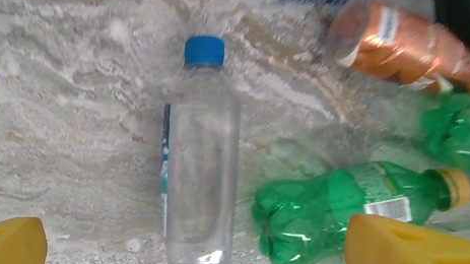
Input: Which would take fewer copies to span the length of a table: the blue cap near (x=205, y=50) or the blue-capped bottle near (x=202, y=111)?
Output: the blue-capped bottle
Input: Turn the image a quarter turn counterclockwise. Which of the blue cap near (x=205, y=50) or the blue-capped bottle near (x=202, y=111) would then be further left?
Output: the blue cap
